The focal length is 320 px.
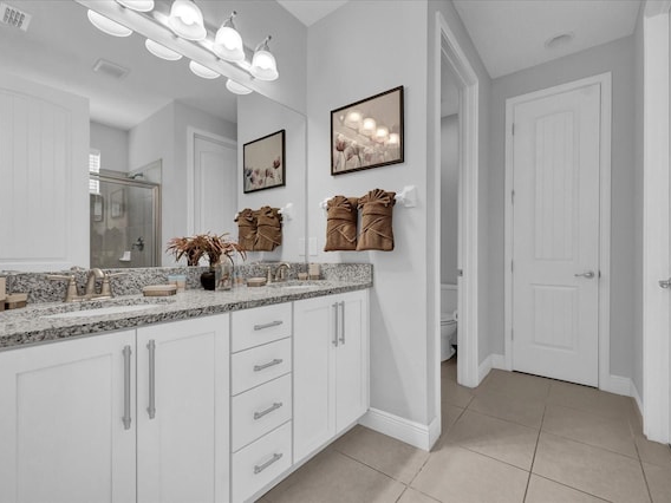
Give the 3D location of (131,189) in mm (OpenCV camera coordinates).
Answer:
(-905, -276, 1463)

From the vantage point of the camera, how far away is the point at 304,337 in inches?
57.3

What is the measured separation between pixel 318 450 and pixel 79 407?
1056mm

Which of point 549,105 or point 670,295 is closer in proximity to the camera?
point 670,295

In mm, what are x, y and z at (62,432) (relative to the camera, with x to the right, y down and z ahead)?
(-663, 441, 804)

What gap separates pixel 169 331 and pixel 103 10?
1.34m

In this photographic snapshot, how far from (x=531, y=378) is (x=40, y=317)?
3.06 meters

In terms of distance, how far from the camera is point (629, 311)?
2254 millimetres

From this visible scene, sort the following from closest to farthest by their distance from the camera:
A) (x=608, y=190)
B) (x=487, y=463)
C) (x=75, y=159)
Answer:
(x=75, y=159), (x=487, y=463), (x=608, y=190)

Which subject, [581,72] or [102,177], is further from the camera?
[581,72]

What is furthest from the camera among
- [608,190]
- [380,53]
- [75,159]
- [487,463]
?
[608,190]

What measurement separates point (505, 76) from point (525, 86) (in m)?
0.22

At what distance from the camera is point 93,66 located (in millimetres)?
1345

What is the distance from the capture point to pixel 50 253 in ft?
4.06

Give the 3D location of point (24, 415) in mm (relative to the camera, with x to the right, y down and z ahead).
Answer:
(-703, 371, 752)

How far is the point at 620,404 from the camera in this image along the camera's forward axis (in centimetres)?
211

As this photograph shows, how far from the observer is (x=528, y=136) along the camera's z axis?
8.67ft

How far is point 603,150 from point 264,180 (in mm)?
2493

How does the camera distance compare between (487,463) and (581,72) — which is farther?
(581,72)

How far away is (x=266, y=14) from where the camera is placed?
6.53 feet

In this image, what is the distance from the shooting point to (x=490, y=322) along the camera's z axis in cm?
282

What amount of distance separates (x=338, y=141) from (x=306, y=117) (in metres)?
0.37

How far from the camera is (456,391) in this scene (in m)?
2.37
